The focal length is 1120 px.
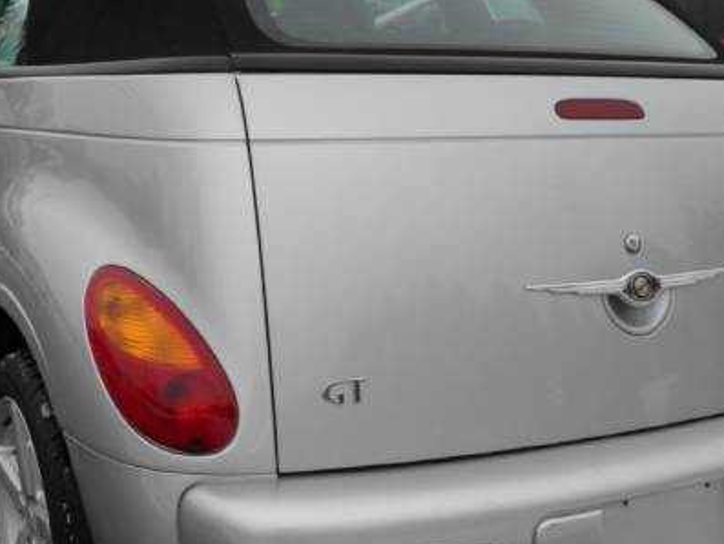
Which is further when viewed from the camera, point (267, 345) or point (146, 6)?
point (146, 6)

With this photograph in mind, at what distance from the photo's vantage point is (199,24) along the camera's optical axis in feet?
6.66

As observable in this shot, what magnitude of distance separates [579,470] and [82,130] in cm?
108

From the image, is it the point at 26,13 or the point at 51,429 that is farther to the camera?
the point at 26,13

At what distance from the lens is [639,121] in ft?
6.71

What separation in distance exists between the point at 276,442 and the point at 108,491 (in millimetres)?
319

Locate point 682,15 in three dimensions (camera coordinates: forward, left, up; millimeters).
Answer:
(2720, -772, 616)

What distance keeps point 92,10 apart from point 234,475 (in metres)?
1.07

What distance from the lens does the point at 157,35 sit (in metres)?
2.08

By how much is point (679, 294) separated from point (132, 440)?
3.19 feet

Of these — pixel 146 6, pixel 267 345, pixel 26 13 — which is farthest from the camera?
pixel 26 13

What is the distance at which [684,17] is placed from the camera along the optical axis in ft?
8.92

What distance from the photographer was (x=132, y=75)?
198 centimetres

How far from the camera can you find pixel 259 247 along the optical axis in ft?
5.75

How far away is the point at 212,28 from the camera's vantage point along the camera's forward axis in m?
2.01

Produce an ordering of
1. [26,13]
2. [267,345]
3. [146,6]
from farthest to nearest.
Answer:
1. [26,13]
2. [146,6]
3. [267,345]

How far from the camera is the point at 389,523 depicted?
1.70m

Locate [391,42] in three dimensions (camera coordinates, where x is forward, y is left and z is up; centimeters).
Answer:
(216, -6, 44)

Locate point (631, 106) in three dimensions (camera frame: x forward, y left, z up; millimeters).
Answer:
(2058, -492, 301)

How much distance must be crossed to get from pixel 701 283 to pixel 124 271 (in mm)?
1005

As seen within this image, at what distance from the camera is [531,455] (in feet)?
6.13

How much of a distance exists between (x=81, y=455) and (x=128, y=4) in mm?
890
